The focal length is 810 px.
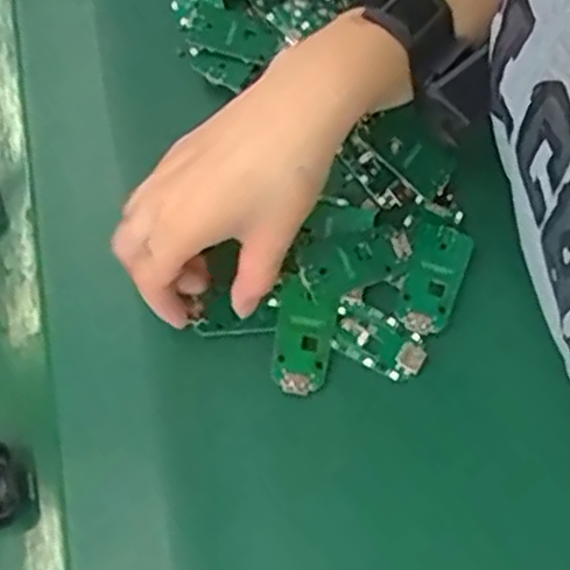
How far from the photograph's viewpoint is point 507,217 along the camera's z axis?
0.452 meters

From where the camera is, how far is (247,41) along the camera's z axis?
495 millimetres

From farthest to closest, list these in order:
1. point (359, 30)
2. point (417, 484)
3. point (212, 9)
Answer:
point (212, 9) → point (417, 484) → point (359, 30)

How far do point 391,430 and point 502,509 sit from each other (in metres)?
0.069

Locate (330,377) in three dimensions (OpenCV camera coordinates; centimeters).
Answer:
(2.5, 5.0, 43.7)

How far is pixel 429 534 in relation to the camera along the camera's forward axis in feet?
1.374

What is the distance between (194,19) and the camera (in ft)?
1.635

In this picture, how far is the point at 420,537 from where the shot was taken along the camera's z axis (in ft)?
1.374

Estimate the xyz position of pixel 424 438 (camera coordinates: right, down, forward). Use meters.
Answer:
(0.074, 0.081, 0.429)

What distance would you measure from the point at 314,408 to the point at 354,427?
24 mm

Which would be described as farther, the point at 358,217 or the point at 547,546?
the point at 358,217

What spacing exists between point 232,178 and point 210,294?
98 mm

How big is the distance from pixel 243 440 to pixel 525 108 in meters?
0.222

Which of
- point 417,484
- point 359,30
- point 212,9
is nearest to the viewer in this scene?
point 359,30

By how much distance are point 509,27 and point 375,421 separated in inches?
8.36

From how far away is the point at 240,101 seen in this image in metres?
0.393

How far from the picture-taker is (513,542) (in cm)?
41.3

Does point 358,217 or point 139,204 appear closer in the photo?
point 139,204

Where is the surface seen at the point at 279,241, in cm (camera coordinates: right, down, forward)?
(-0.3, -2.1, 39.3)

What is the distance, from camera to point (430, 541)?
1.372 ft

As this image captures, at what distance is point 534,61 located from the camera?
12.10 inches

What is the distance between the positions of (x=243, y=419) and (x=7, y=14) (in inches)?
11.89
